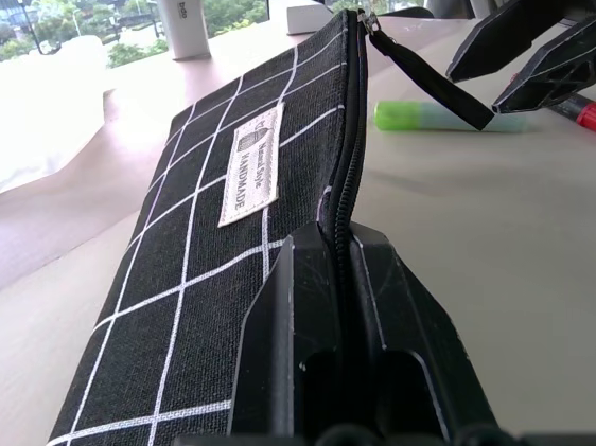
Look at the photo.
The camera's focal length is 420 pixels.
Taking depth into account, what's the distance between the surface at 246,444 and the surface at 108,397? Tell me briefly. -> My estimate is 0.083 m.
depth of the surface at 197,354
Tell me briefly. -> It's about 0.106 m away.
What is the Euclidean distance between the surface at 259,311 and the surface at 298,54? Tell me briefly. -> Best guess: 0.146 m.
